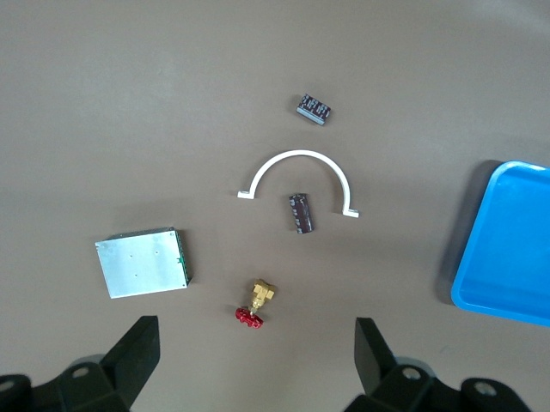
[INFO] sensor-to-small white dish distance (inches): not visible
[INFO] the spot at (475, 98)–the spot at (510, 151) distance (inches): 4
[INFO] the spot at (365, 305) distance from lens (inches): 24
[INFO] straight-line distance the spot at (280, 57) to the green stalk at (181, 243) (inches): not in this picture
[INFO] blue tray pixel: (468, 257)
